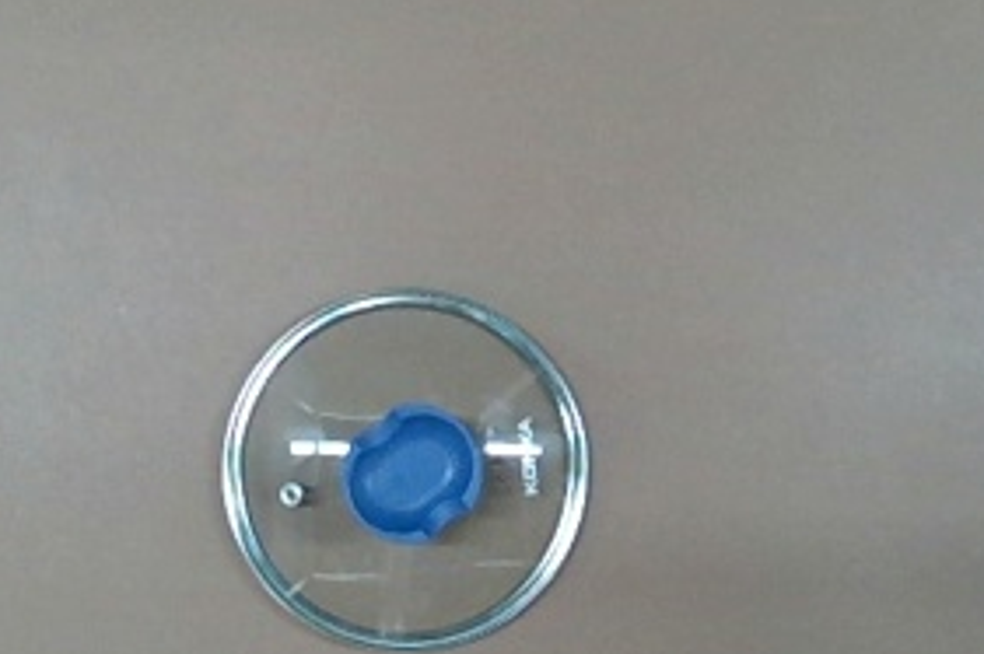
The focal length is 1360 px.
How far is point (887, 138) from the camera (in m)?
0.670
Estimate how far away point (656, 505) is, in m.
0.658
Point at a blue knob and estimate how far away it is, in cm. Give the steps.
Position in the image: (411, 473)
Opposite edges: (344, 473), (481, 473)
Size in the image = 481 - 344 = 137 px
Real size ≈ 6.0 cm
Depth = focal length × real size / size in the image = 1360 × 6.0 / 137 = 59.6 cm
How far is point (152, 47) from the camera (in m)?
0.653
